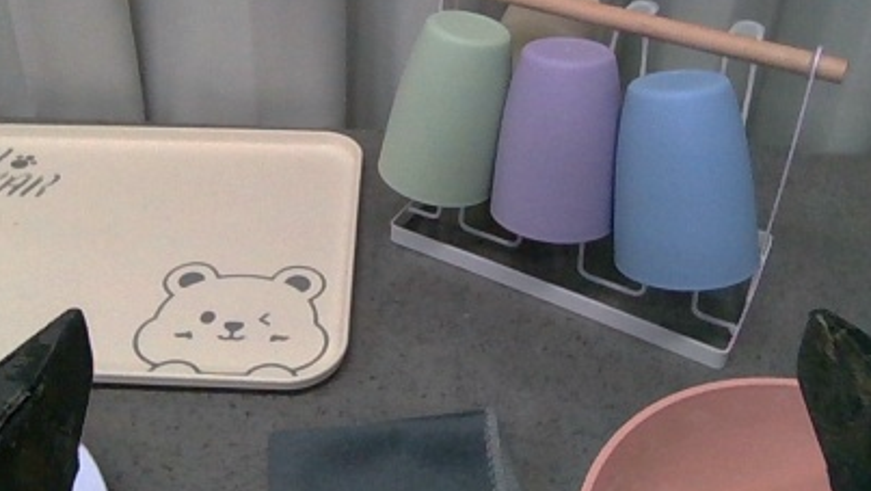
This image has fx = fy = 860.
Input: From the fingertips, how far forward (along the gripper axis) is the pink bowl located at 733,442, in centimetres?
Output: 17.7cm.
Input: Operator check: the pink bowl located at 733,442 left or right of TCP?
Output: Pretty sure it's right.
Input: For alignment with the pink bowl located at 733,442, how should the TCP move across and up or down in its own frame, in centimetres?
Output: Move 15.3cm right and 22.7cm down.
